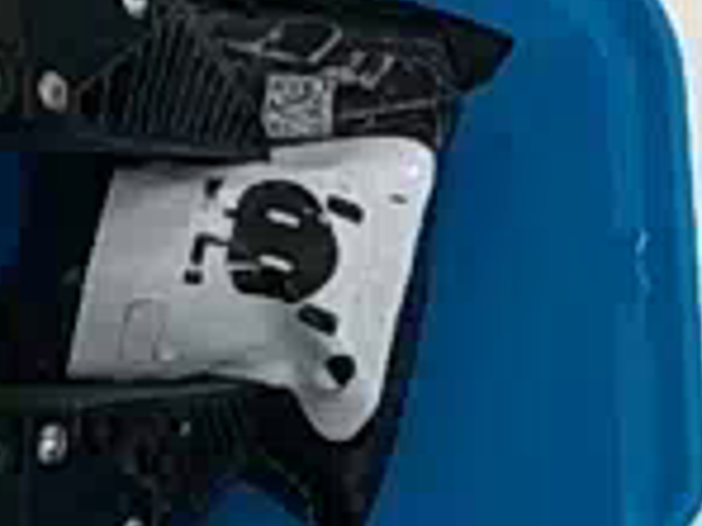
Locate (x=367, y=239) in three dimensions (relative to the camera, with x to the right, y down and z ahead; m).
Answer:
(0.003, -0.004, 0.168)

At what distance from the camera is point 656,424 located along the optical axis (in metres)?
0.180

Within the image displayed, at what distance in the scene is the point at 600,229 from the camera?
199 mm

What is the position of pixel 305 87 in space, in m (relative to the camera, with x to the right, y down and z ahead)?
(-0.006, -0.028, 0.170)

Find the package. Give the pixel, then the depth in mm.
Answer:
(358,248), 168 mm

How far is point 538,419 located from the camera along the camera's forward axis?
19.3 centimetres

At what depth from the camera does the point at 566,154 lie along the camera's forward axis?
0.684 ft

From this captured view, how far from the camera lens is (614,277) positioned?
194 mm

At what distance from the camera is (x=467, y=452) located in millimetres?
199

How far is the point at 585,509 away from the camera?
0.599 feet

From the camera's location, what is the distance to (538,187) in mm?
210
